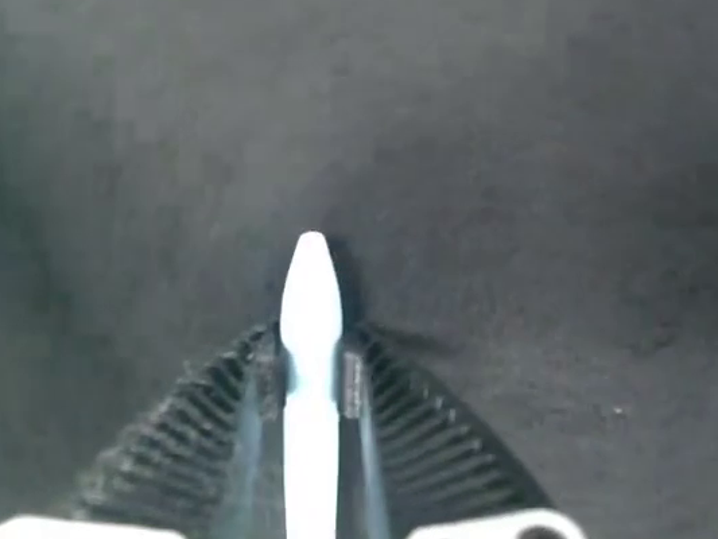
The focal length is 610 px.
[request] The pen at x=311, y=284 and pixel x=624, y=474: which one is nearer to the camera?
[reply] The pen at x=311, y=284
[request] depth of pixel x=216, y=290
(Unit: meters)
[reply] 0.122 m
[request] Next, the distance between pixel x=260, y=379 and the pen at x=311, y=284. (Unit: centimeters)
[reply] 2.0 cm
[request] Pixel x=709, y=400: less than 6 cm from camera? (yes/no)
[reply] No
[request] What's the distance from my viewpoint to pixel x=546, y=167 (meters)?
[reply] 0.108 m
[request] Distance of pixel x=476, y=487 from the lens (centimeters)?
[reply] 8.8 cm
